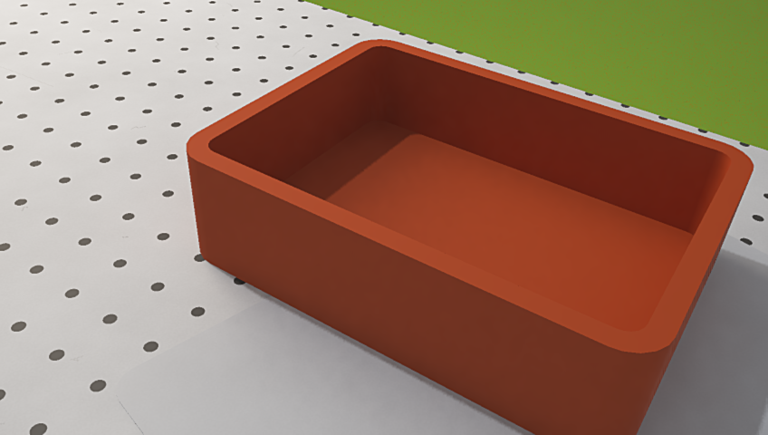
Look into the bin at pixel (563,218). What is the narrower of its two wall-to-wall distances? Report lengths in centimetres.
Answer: 13
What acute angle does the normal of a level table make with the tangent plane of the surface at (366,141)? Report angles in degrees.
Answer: 90
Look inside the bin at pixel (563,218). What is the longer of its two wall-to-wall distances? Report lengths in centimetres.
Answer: 18
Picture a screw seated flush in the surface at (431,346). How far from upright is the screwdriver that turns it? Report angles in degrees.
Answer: 90
